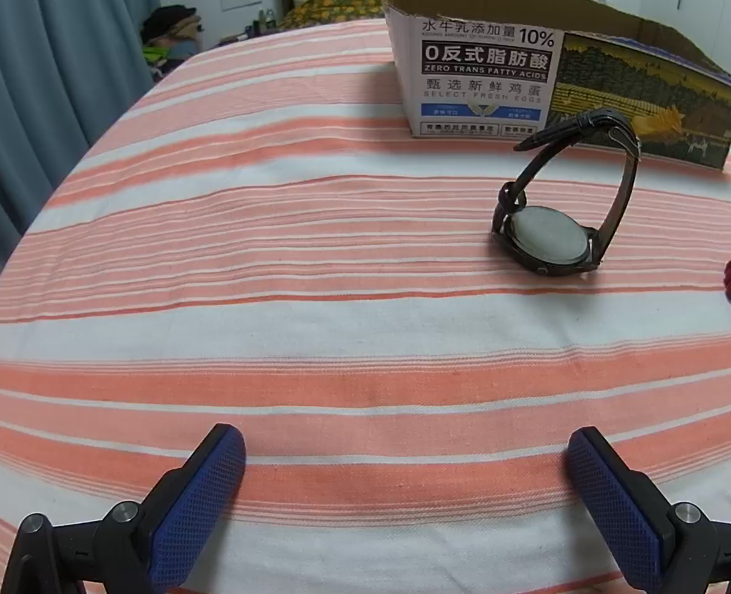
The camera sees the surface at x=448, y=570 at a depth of 7.4 centimetres.
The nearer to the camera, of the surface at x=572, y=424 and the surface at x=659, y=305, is the surface at x=572, y=424.
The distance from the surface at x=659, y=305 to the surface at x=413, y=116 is 15.7 centimetres.
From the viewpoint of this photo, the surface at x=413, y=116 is 19.7 centimetres away.
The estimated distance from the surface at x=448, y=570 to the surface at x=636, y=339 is 9.9 centimetres.
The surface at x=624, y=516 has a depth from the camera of 5.9 centimetres.
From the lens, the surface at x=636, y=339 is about 11.0 centimetres away.
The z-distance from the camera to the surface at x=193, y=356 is 12.1 centimetres.
